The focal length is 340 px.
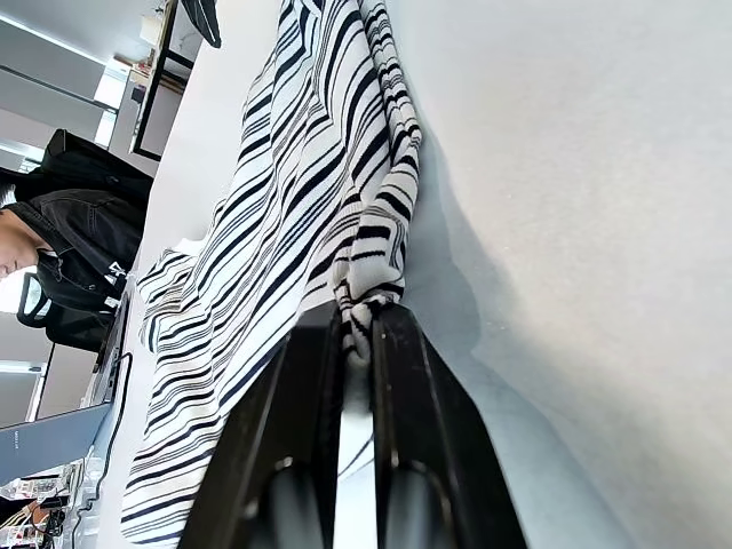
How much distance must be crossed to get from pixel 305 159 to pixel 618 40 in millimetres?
130

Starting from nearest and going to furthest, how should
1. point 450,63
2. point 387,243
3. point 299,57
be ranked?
point 387,243 → point 450,63 → point 299,57

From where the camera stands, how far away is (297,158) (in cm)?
18.5

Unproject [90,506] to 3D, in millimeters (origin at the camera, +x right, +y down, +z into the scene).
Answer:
(-367, 281, 453)

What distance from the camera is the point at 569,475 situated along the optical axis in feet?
0.236

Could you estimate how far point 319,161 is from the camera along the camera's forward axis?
0.540 ft

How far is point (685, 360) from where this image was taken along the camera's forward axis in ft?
0.212

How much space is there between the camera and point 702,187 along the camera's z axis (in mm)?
68

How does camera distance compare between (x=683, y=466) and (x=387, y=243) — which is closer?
(x=683, y=466)

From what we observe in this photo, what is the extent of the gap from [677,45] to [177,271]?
14.10 inches

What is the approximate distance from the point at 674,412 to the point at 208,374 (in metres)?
0.221

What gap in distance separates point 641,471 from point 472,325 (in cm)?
4.6

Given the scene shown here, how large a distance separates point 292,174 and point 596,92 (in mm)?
140

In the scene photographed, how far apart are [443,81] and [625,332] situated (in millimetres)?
108

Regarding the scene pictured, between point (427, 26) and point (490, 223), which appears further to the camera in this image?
point (427, 26)

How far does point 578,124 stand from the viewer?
0.291ft

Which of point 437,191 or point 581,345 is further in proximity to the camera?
point 437,191

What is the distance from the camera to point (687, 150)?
2.79 inches

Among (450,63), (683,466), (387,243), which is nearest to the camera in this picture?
(683,466)

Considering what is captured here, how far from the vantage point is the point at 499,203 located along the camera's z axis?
100mm

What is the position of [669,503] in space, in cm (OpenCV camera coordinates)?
(5.5, 3.8, 6.2)

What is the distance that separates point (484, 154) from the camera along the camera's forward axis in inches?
4.26

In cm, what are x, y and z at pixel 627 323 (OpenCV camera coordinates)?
(5.4, 0.6, 7.2)
